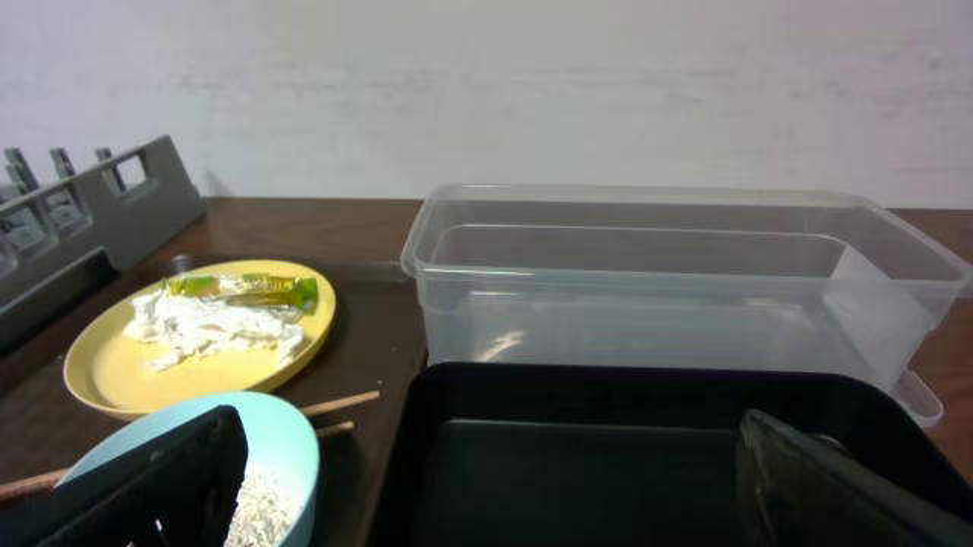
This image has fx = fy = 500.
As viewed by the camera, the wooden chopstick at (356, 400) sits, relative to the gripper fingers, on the left.
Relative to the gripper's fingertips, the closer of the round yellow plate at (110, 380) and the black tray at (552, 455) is the black tray.
